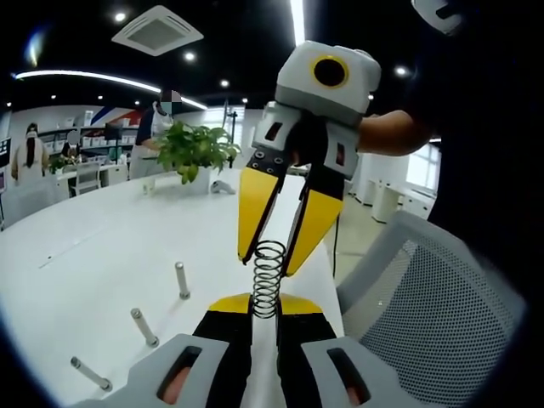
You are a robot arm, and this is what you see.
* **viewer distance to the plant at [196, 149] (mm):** 649
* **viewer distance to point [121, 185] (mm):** 845
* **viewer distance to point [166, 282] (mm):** 237
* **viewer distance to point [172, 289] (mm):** 227
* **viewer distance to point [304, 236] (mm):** 85
